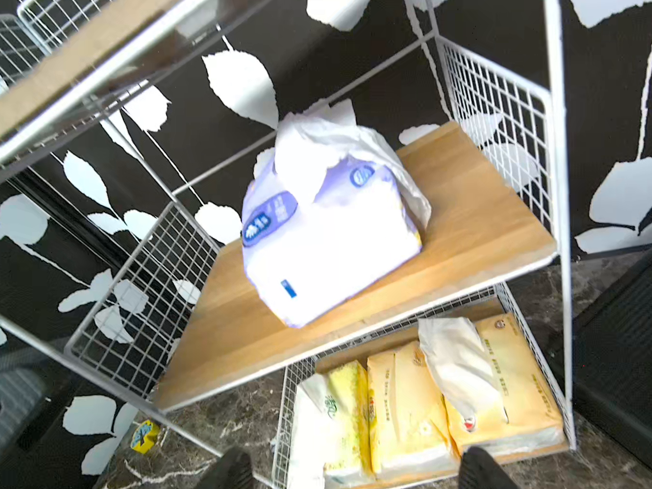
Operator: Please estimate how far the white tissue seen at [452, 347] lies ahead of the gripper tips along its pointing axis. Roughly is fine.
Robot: 22 cm
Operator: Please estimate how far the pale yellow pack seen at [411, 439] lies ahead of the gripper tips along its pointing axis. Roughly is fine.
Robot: 16 cm
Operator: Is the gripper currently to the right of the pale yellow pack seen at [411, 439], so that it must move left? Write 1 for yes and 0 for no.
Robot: 0
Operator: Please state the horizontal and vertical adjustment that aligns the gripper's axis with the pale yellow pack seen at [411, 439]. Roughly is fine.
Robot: Right by 6 cm / down by 20 cm
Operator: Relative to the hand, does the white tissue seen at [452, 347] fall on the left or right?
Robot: Right
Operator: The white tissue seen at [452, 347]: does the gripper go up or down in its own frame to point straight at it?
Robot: Down
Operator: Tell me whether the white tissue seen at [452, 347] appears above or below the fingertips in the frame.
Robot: Above
